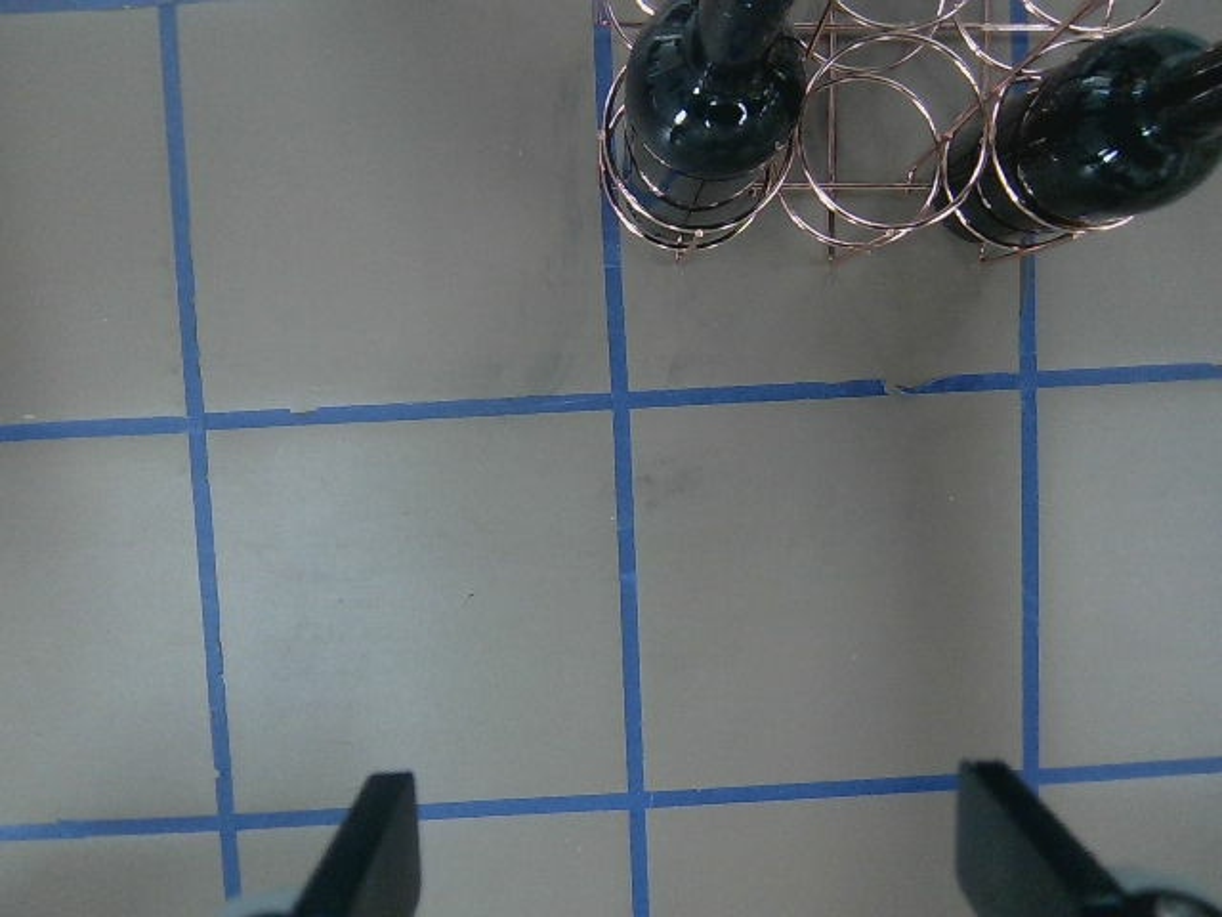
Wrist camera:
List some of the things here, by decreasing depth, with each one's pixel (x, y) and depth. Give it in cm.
dark glass wine bottle: [1133, 125]; 33.1 cm
dark glass wine bottle: [715, 88]; 31.9 cm

